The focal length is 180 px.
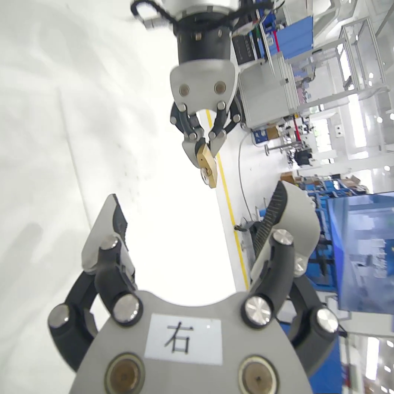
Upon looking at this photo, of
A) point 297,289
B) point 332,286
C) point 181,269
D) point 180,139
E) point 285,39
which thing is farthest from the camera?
point 285,39

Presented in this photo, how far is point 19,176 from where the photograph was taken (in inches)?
7.25

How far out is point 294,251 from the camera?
0.09 meters

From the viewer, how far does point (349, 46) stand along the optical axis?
237.3 cm

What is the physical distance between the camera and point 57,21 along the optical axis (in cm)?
22.2

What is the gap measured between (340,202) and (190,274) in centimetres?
194.0

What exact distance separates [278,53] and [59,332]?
3425 mm

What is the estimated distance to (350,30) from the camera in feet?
8.08

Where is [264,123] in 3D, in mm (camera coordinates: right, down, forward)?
(1094, -1165, 2836)

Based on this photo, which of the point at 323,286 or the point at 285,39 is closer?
the point at 323,286

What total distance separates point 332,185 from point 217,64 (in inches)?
218.54

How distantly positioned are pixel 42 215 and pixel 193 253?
1.017 ft

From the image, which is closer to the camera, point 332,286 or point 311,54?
point 332,286

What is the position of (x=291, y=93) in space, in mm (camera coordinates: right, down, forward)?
(1372, -1483, 2534)

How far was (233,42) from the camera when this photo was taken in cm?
242.7

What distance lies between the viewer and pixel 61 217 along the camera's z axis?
0.22m

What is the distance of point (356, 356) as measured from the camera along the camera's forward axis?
3126 millimetres
